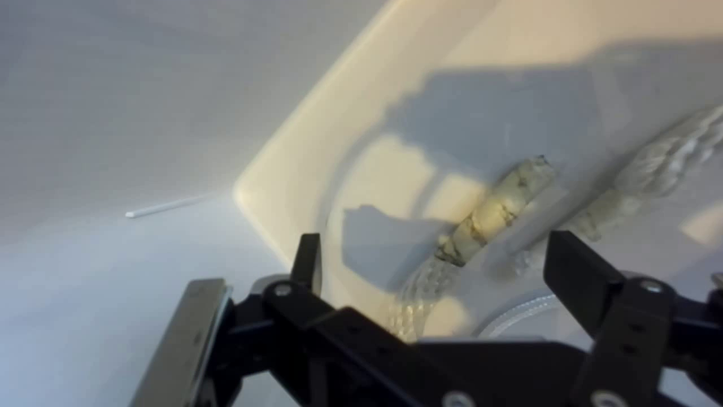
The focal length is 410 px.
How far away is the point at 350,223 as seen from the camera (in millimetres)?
227

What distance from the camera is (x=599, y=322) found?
0.129 metres

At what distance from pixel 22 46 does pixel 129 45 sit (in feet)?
0.105

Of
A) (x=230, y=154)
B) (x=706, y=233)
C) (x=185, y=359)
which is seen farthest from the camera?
(x=230, y=154)

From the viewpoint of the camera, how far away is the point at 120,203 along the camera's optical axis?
19.2 centimetres

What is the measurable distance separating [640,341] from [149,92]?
183 mm

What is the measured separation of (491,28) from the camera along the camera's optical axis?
7.41 inches

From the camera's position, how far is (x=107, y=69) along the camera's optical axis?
0.488ft

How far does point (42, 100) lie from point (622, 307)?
0.186 meters

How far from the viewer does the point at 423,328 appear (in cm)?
22.2

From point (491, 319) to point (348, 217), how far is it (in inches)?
3.54

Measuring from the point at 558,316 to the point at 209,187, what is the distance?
0.193 m

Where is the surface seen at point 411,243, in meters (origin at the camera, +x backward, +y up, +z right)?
(-0.218, -0.021, 0.026)

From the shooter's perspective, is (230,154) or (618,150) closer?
(618,150)

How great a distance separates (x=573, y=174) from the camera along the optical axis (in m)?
0.186

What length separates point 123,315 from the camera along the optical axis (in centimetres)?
16.7

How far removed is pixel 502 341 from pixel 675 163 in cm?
12.8

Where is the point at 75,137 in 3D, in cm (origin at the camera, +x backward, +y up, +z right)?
(-16.0, 2.6, -11.1)

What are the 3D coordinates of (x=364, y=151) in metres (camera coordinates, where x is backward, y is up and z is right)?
(-0.218, 0.027, 0.001)

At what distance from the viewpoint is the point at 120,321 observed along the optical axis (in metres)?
0.164

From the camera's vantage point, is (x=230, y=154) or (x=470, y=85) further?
(x=230, y=154)

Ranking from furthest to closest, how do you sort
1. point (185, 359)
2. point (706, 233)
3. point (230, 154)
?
point (230, 154), point (706, 233), point (185, 359)
